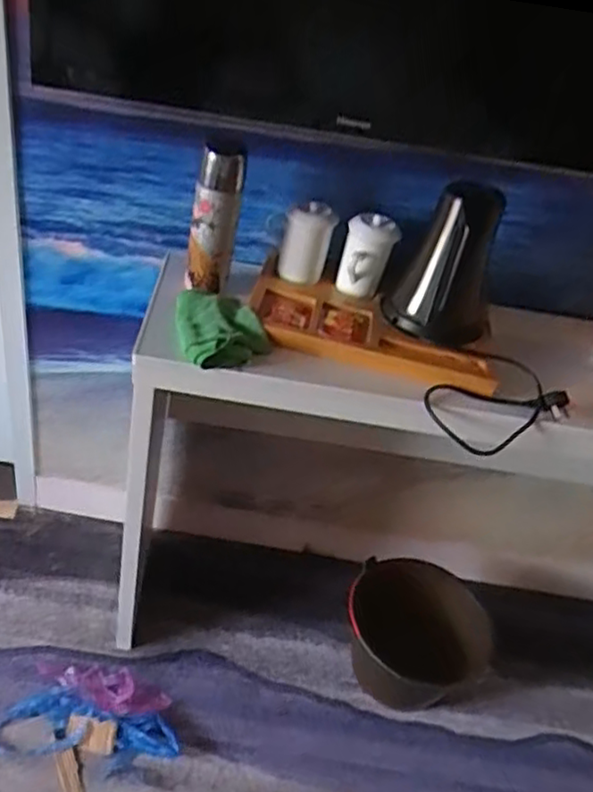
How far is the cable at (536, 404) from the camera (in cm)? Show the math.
Opposite edges: (456, 444), (533, 370)
Actual size ≈ 14.5 cm
Apparent size = √((533 − 456)² + (444 − 370)²) = 107 px
Focal length ≈ 680 px
Depth = focal length × actual size ÷ apparent size = 680 × 14.5 ÷ 107 = 92.1 cm
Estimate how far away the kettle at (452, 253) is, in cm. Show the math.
Opposite edges: (500, 190), (419, 338)
Actual size ≈ 24.2 cm
Apparent size = √((500 − 419)² + (338 − 190)²) = 169 px
Depth = focal length × actual size ÷ apparent size = 680 × 24.2 ÷ 169 = 97.4 cm
